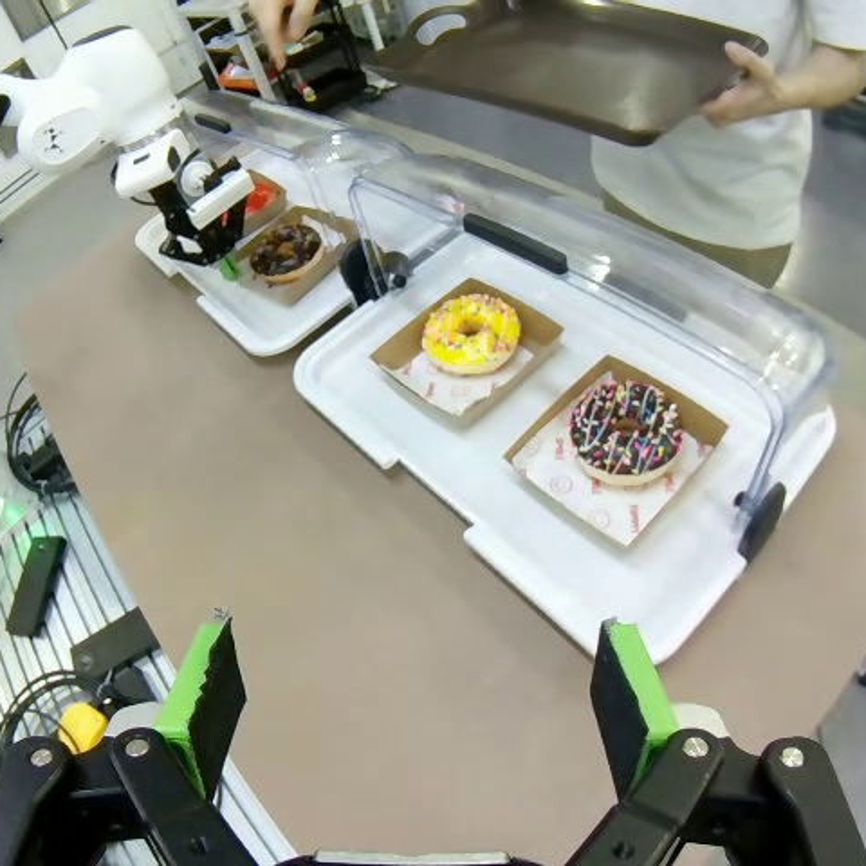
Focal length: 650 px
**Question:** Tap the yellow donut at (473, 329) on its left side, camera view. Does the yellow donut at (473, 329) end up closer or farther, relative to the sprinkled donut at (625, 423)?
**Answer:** closer

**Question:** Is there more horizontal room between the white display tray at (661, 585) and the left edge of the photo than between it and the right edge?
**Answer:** yes

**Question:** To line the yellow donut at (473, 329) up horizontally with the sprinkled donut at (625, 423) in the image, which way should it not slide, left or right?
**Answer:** left

